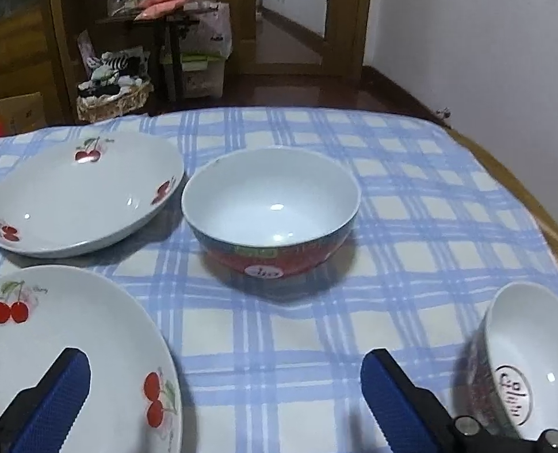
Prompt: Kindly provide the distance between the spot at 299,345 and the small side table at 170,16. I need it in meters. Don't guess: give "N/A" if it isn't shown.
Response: It comes to 1.16 m.

